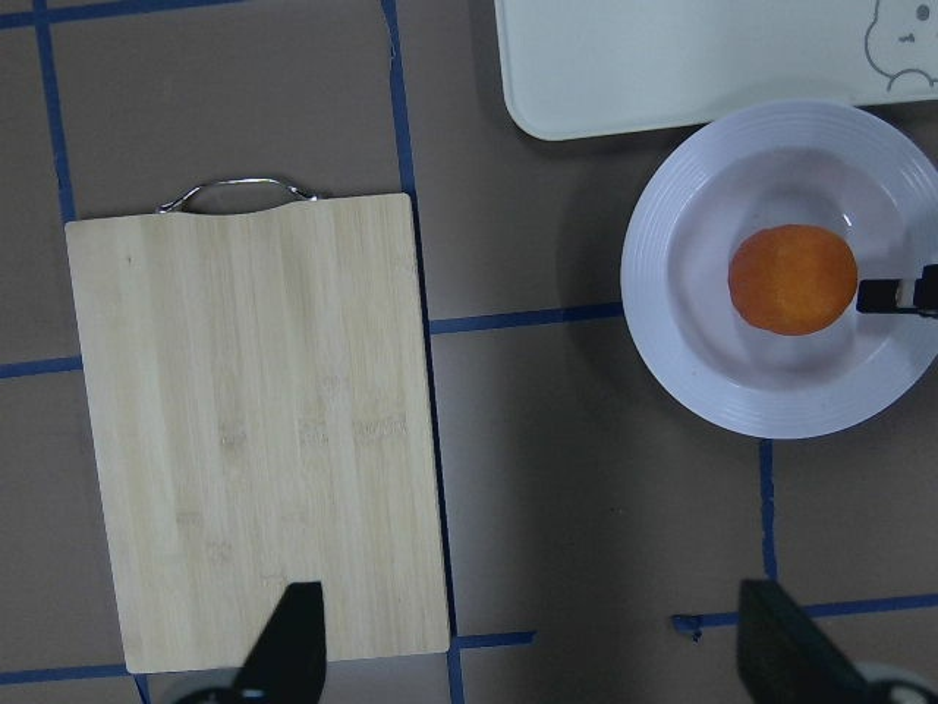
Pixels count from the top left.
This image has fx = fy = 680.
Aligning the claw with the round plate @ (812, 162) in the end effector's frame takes twenty-one centimetres to the right and fifteen centimetres up.
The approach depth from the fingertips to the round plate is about thirty-one centimetres.
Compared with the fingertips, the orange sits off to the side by eighteen centimetres to the right.
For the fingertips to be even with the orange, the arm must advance twenty-six centimetres.
